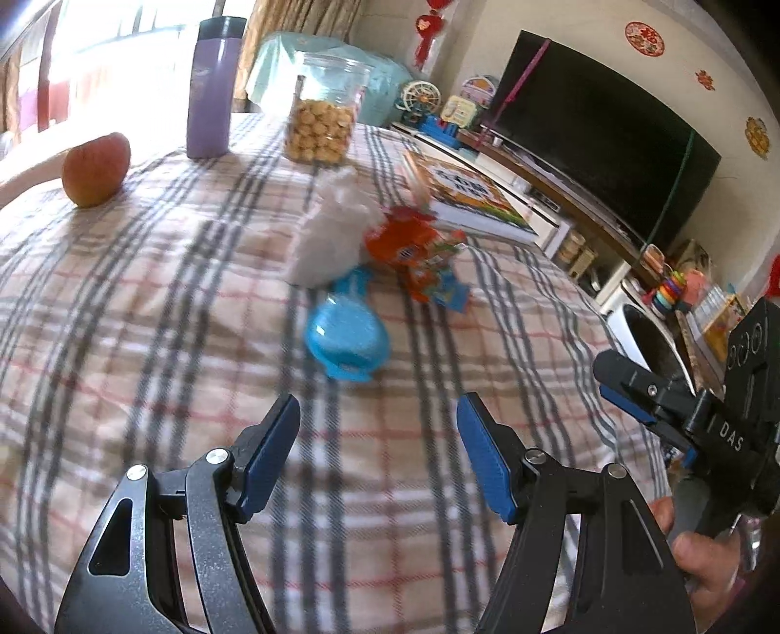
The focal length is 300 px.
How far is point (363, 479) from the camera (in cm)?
13.1
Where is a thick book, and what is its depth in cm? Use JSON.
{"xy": [468, 200], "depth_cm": 33.8}
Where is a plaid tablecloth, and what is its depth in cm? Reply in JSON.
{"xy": [146, 303], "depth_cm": 14.7}
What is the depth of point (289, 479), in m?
0.122
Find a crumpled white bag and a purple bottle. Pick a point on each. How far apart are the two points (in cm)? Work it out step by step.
Crumpled white bag: pixel (332, 234), depth ≈ 18.2 cm
Purple bottle: pixel (212, 88), depth ≈ 24.0 cm
Gap in the image plane ≈ 28.2 cm
Depth gap = 24.0 − 18.2 = 5.8 cm
Total distance = √(gap in the image plane² + depth gap²) = √(28.2² + 5.8²) = 28.8 cm
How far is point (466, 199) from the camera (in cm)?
33.5
